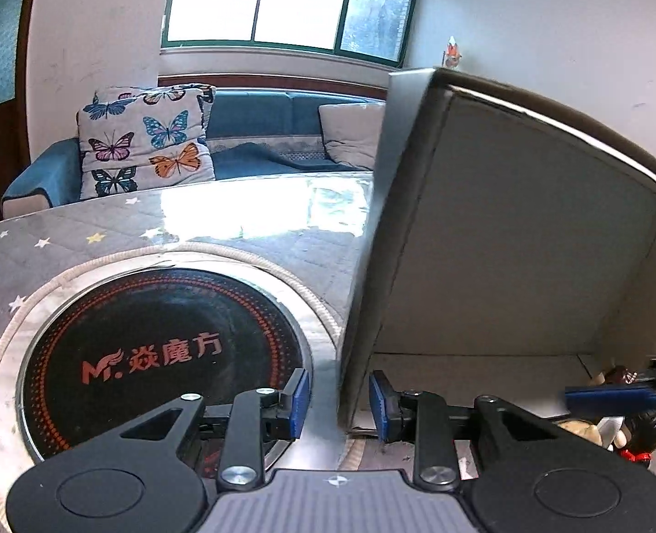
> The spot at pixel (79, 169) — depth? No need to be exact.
1.15 m
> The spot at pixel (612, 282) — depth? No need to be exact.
0.22 m
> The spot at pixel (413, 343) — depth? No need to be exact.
0.24 m
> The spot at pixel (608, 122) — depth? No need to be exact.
1.31 m
